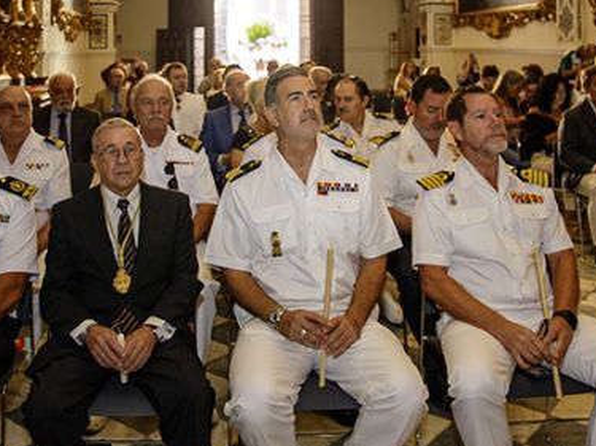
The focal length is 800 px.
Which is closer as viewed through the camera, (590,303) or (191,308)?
(191,308)

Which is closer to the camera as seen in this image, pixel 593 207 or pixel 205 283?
pixel 205 283

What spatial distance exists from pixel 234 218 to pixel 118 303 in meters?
0.50

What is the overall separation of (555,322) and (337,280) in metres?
0.73

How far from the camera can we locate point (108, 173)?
9.03ft

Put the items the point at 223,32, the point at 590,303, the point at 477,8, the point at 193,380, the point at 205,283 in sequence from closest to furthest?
the point at 193,380 → the point at 205,283 → the point at 590,303 → the point at 477,8 → the point at 223,32

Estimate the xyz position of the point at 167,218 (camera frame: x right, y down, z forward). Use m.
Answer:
(-0.46, -0.02, 2.80)

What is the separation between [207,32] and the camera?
1697cm

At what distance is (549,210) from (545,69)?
9592 mm

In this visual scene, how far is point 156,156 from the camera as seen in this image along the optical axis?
4043 millimetres

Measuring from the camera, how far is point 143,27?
1779 centimetres

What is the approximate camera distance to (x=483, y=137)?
2.83 m

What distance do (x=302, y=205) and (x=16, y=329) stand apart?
1091 millimetres

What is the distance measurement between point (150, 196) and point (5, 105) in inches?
61.5

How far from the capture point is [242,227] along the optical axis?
2.83 meters

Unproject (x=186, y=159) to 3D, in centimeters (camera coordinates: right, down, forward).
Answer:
(-56, -32, 403)

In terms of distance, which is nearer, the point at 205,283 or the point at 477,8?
the point at 205,283

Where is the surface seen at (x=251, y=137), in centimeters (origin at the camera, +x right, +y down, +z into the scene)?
(-27, -50, 466)

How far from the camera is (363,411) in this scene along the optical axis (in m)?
2.47

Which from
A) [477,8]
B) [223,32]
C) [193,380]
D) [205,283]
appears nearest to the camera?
[193,380]

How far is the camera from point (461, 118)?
2.90 metres

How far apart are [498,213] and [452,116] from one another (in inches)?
15.9

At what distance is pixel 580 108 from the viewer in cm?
593
